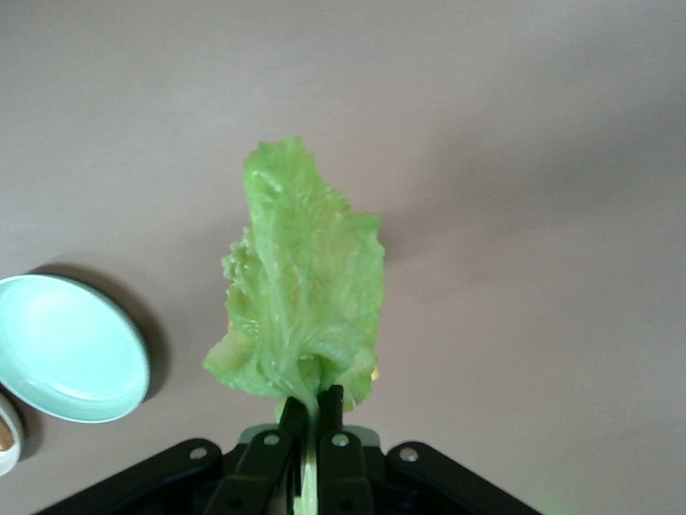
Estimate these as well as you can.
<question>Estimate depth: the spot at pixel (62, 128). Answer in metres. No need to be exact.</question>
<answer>Estimated at 0.38 m.</answer>
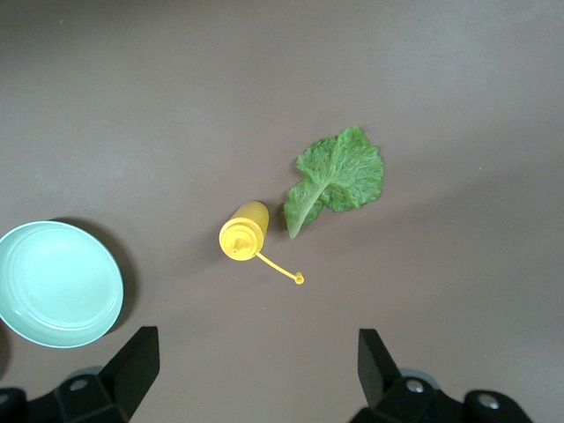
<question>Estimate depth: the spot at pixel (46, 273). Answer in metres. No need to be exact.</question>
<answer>Estimated at 0.51 m.</answer>
